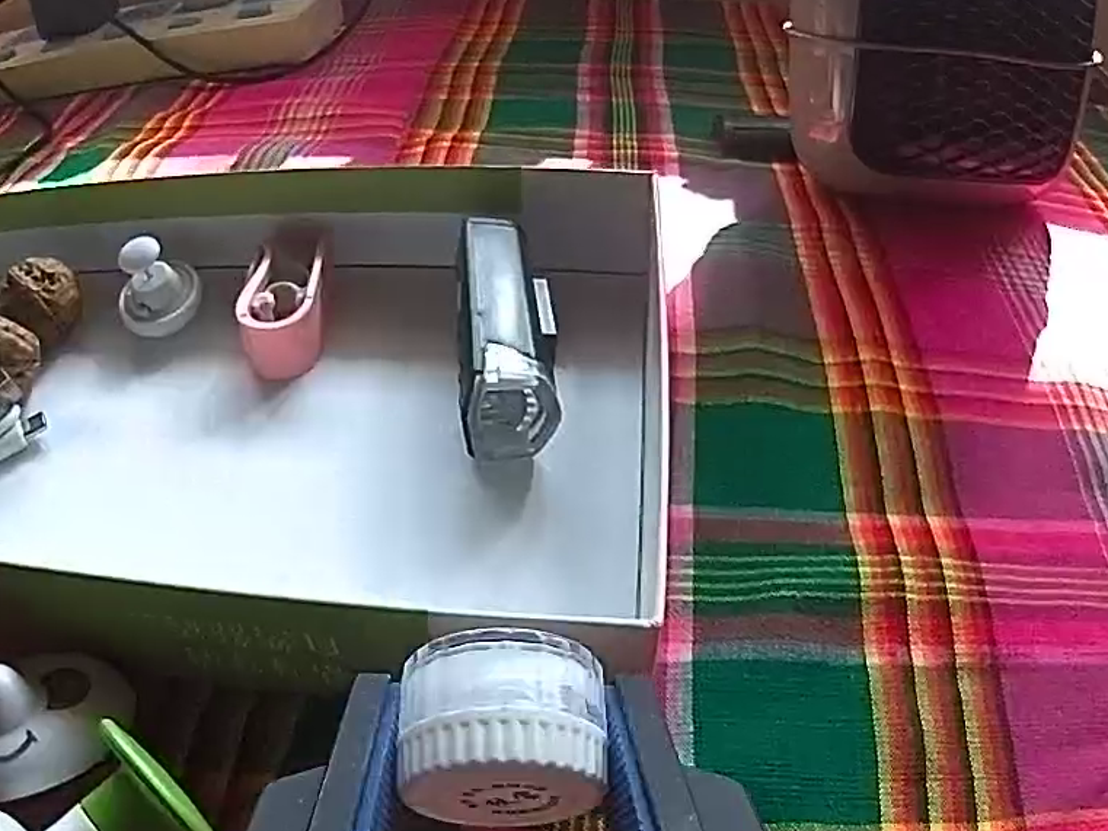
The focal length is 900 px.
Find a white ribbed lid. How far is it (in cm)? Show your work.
Pixel: (503, 729)
Endpoints: (396, 728), (609, 728)
Apparent size = 609 - 396 = 213 px
True size ≈ 2.6 cm
Depth = focal length · true size / apparent size = 900 · 2.6 / 213 = 11.0 cm
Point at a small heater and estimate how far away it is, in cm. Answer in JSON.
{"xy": [944, 13], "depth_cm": 23.1}
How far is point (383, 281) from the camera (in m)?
0.261
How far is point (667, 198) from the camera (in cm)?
29.5
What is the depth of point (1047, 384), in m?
0.223
